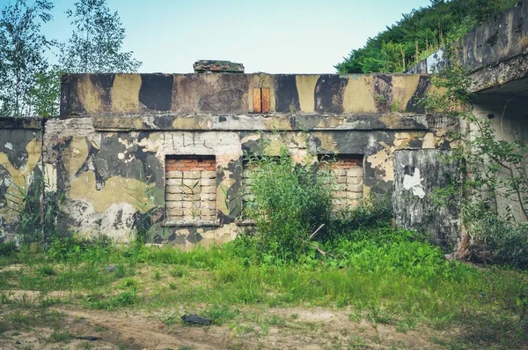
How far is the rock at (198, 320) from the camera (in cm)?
443.6
